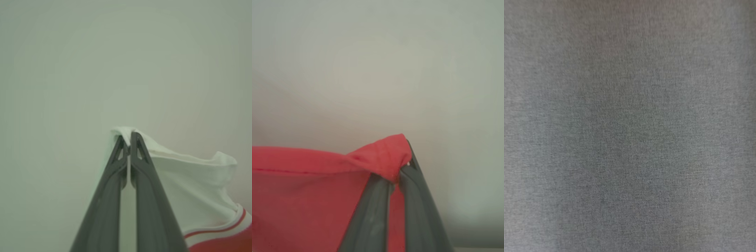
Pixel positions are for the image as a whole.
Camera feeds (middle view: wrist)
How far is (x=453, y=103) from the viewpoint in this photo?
0.221m

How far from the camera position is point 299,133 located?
325 mm

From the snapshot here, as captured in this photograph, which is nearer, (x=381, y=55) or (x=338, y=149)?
(x=381, y=55)

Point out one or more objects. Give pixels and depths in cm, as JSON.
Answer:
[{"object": "plain pale backdrop", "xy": [493, 70], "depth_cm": 18.8}]

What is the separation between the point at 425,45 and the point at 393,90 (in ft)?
0.225

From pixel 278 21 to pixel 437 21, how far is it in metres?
0.265

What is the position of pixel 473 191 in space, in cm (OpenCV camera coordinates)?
(18.0, 12.3, 29.0)

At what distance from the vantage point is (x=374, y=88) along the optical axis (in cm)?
24.2

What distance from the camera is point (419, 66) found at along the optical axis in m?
0.211

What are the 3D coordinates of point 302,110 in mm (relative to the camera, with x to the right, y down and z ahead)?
(-121, -24, 297)

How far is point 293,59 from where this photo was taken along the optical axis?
277 millimetres

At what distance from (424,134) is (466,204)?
192 mm

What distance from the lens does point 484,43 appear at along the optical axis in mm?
183

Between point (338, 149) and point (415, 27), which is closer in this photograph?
point (415, 27)

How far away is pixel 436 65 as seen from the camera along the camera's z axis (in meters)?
0.204

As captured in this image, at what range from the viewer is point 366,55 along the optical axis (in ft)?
0.737

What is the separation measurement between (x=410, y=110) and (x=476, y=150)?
125 mm

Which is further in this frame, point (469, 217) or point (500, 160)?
point (469, 217)
